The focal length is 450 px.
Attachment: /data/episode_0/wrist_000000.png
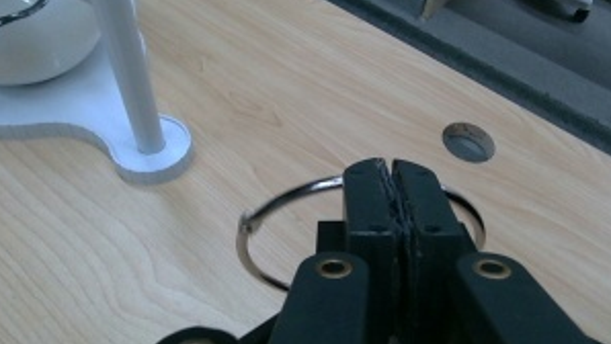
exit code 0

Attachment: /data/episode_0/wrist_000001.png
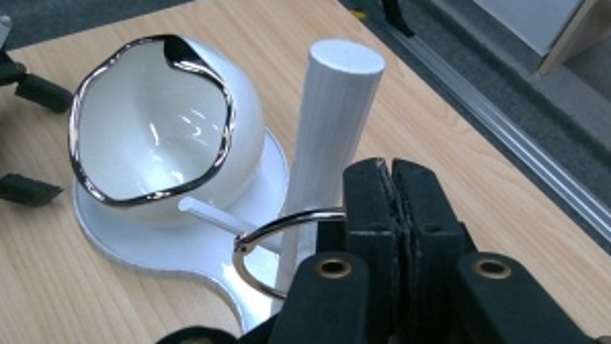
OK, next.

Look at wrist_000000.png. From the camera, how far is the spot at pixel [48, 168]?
13.7 inches
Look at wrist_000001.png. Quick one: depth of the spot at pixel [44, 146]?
15.8 inches
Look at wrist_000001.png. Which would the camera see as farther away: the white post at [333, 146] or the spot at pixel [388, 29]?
the spot at pixel [388, 29]
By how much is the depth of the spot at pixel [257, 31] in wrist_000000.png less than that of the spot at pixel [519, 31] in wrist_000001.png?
38.1 inches
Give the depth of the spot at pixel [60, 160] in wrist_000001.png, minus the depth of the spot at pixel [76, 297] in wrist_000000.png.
4.3 inches
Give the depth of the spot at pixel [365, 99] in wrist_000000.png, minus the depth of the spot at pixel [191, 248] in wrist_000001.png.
3.0 inches
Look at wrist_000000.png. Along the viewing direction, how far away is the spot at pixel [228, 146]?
14.7 inches
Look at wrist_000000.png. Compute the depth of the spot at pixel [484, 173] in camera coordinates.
14.8 inches
